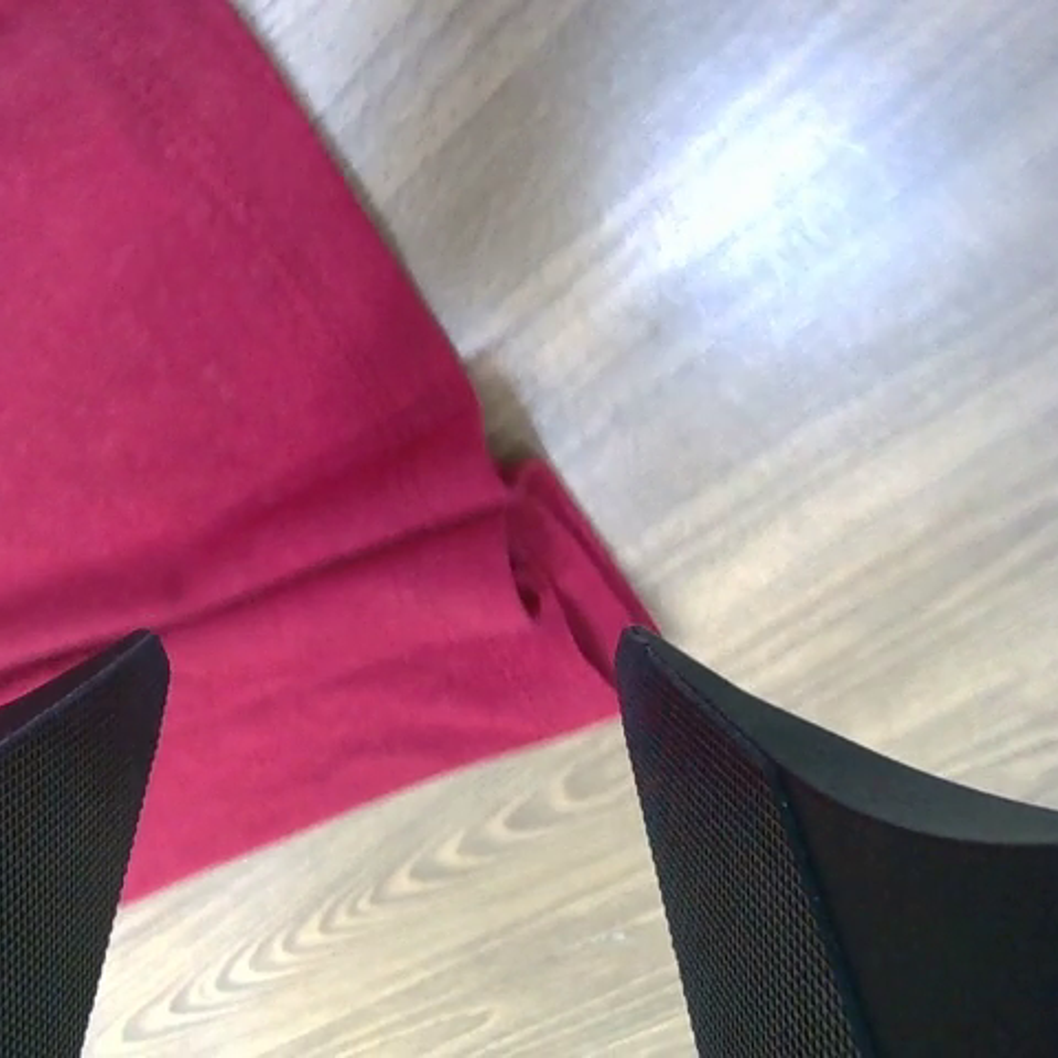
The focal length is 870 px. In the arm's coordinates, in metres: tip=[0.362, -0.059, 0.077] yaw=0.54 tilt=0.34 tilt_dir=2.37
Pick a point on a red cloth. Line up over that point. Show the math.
Red cloth: pixel (84, 369)
Going straight down, the gripper lands at: (418, 479)
Error right in the picture ≈ -0.076 m
Error up in the picture ≈ 0.026 m
Picture right, in the arm's axes = (cos(yaw), sin(yaw)) = (cos(0.54), sin(0.54)) = (0.858, 0.514)
Picture up, in the arm's axes = (-sin(yaw), cos(yaw)) = (-0.514, 0.858)
Move = error right · picture right + error up · picture up = -0.076 · (0.858, 0.514) + 0.026 · (-0.514, 0.858) = (-0.079, -0.017) m
Target = tip + move = (0.362, -0.059) + (-0.079, -0.017) = (0.283, -0.076) m
Length of the move = √((-0.079)² + (-0.017)²) = 0.081 m
Already lined up (within 0.02 m)? 0.081 ≥ 0.02, so no
